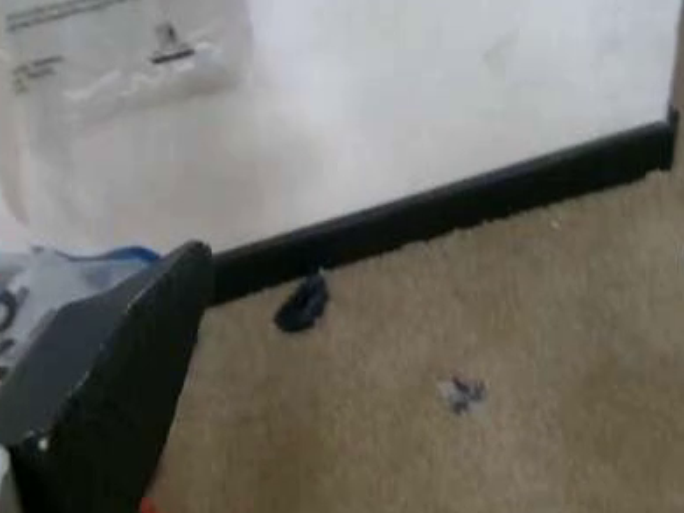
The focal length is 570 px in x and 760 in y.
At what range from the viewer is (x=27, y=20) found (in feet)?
1.575

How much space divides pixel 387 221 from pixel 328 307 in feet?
0.311

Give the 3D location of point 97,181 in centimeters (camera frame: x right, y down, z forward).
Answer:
(-23.5, -5.5, 56.9)

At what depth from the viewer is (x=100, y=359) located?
0.275 feet

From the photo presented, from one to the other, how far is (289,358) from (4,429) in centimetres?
53.2

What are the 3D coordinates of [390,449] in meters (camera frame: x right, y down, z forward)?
(0.046, 0.132, 0.519)

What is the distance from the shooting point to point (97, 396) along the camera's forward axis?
0.269 feet

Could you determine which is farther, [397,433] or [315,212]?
[315,212]

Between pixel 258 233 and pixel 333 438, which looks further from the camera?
pixel 258 233

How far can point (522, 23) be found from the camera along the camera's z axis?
1.648 ft

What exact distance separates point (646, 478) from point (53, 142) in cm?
56.3

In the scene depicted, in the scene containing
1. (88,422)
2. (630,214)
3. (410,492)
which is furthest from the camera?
(630,214)

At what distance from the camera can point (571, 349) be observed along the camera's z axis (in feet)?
1.717

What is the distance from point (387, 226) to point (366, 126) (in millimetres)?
97

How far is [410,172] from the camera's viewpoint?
58.5 cm

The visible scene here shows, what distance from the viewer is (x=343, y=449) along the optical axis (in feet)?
1.744

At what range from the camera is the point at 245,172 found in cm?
57.4

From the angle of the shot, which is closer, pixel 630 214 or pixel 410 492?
pixel 410 492

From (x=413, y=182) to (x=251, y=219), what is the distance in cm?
17.3

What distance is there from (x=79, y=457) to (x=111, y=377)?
11 millimetres

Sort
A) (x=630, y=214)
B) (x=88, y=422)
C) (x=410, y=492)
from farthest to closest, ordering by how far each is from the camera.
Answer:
1. (x=630, y=214)
2. (x=410, y=492)
3. (x=88, y=422)

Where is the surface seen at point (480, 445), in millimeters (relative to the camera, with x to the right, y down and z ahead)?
(124, 126, 499)

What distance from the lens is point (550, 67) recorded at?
528mm
